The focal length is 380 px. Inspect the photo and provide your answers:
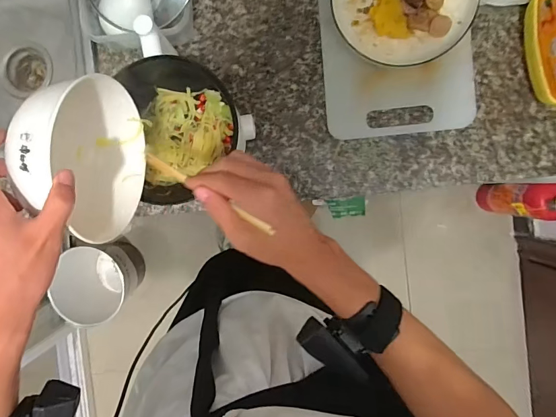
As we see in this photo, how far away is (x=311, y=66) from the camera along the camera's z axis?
54.8cm

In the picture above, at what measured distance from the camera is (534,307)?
4.744 ft

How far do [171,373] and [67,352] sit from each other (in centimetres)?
109.1

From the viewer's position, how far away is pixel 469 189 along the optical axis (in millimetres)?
1450

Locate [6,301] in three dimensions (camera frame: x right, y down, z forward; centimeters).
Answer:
(-19.7, 6.7, 25.8)

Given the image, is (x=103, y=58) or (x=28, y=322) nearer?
(x=28, y=322)

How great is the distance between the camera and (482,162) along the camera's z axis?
0.56 m

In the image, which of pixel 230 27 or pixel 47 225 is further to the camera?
pixel 230 27

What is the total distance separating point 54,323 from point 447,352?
4.430 feet

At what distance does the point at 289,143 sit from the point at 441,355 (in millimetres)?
333

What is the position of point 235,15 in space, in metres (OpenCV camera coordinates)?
(-0.064, -0.283, 0.540)

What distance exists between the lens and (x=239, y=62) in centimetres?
54.6

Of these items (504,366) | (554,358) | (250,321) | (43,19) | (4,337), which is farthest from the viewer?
(504,366)

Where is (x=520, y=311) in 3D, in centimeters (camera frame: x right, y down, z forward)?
(88.8, 37.7, 150.9)

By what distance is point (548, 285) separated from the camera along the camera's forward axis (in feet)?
4.45

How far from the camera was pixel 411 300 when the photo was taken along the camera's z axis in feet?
4.88

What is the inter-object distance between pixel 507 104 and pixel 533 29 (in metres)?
0.10

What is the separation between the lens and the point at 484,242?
1519 mm

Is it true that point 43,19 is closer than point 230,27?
No

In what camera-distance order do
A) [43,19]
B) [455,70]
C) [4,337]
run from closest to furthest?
1. [4,337]
2. [455,70]
3. [43,19]

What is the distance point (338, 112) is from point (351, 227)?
1048 mm

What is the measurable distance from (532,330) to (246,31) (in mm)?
1509

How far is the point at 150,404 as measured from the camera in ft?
1.43
